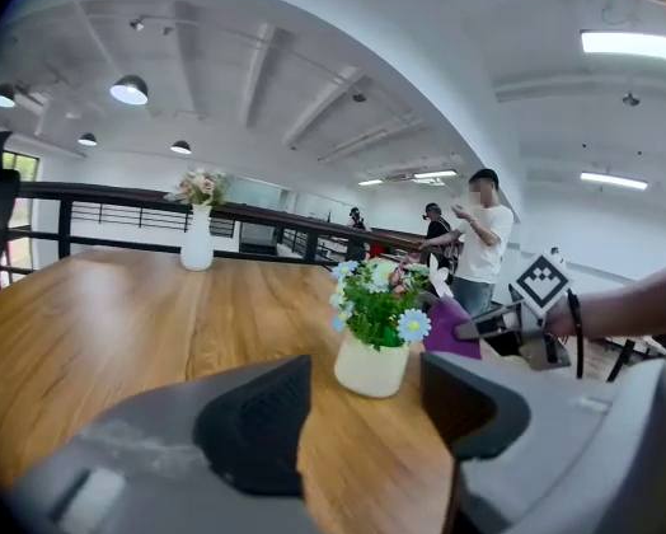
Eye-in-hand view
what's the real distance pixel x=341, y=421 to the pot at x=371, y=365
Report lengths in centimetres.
About 8cm.
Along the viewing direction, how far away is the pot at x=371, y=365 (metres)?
Maybe 0.22m.
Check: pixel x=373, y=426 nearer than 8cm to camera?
Nope
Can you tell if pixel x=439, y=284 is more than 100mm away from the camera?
Yep
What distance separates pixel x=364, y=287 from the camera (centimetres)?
Maybe 22cm.
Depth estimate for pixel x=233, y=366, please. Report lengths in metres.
It's roughly 0.24m from the lens.
